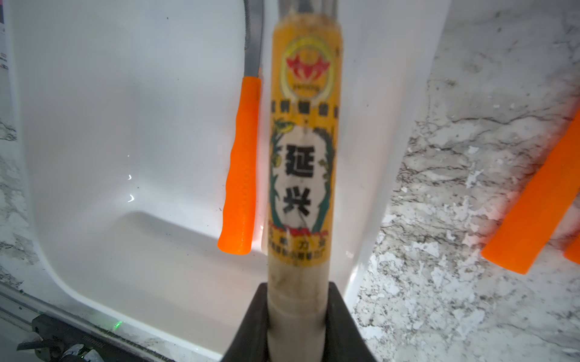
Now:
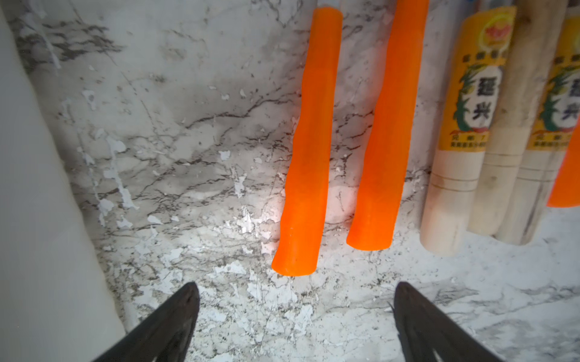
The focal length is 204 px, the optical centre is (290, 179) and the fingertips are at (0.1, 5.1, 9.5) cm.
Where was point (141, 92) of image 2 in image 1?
[432, 89]
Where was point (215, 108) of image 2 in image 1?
[484, 113]
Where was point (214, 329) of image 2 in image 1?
[381, 299]
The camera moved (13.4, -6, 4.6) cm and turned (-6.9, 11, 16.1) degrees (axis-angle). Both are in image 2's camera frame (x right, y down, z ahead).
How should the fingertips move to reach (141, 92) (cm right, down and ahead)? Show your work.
In image 1: (432, 89)
Lens distortion: small
Corrected for the turn = (432, 89) rotated by (6.9, -11, -16.1) degrees = (356, 38)
Shift in x = 356 - 141 = 215 px
Pixels from centre = 356 - 290 = 66 px
Depth = (focal length * move right - pixels from centre * move ahead) / shift = (204 * 13.4 - 66 * 4.6) / 215 = (2733.6 - 303.6) / 215 = 2430 / 215 = 11.3 cm
Right of the camera: about -8.4 cm
Down from the camera: about -4.5 cm
Offset = (right, down, depth) - fingertips = (-8.4, -4.5, 11.3) - (0.1, 5.1, 9.5) = (-8.5, -9.6, 1.8) cm
If I closed now, would that point be between the fingertips? no
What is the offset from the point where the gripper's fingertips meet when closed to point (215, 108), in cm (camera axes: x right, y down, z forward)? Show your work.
In image 1: (484, 113)
Lens distortion: small
Corrected for the turn = (484, 113) rotated by (6.9, -11, -16.1) degrees = (403, 53)
Shift in x = 403 - 215 = 188 px
Pixels from centre = 403 - 290 = 113 px
Depth = (focal length * move right - pixels from centre * move ahead) / shift = (204 * 13.4 - 113 * 4.6) / 188 = (2733.6 - 519.8) / 188 = 2213.8 / 188 = 11.8 cm
Right of the camera: about -4.4 cm
Down from the camera: about -3.9 cm
Offset = (right, down, depth) - fingertips = (-4.4, -3.9, 11.8) - (0.1, 5.1, 9.5) = (-4.5, -9.0, 2.3) cm
If I closed now, would that point be between the fingertips? no
